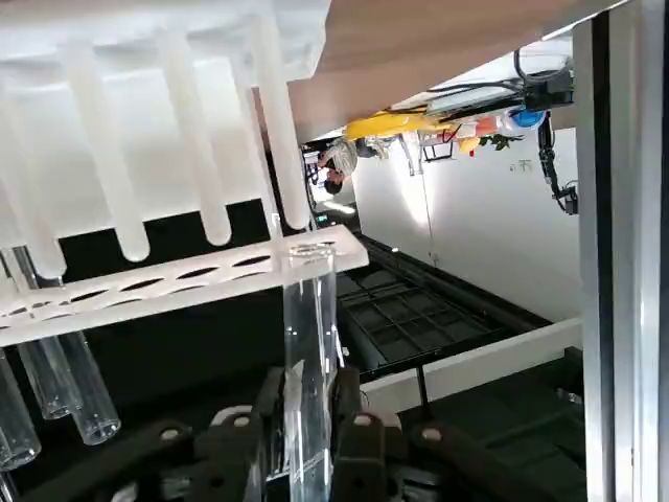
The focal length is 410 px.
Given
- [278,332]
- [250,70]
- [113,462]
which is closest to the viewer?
[113,462]

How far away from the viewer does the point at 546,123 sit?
3.701 ft

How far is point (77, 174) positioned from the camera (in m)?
0.171

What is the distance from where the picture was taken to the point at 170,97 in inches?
5.19

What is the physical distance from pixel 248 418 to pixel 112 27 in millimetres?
118

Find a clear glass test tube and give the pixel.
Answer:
(310, 345)

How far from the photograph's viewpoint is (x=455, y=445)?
0.097 metres

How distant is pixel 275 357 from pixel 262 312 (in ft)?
0.571

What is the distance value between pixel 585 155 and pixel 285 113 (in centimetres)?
18.4

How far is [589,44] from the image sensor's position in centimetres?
21.2

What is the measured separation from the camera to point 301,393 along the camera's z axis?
14.0 centimetres

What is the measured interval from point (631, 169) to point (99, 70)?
0.804 feet

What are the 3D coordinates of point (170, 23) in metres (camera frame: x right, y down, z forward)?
(-0.049, -0.070, 0.120)

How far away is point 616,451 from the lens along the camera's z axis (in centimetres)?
25.6

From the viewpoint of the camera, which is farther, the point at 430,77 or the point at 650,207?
the point at 430,77

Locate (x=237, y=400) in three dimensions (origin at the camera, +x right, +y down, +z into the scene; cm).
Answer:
(-35.3, 51.3, 144.6)

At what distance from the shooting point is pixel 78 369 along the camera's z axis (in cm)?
18.6

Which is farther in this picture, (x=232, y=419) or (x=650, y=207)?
(x=650, y=207)
